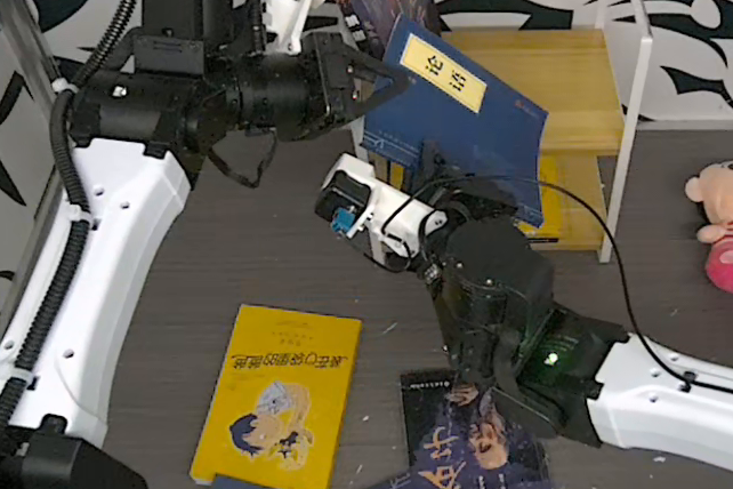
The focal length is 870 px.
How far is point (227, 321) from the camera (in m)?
1.005
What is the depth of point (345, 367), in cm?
98.7
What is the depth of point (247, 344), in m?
1.000
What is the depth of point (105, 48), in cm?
59.2
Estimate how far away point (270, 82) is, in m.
0.650
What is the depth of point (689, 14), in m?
1.159
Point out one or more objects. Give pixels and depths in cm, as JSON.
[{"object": "yellow cartoon book", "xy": [278, 411], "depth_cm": 94.5}]
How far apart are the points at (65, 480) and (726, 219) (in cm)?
84.5
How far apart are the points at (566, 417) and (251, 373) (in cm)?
48.7
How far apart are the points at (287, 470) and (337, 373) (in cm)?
12.3
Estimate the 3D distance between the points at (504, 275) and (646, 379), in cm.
11.4
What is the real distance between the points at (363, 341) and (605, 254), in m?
0.316
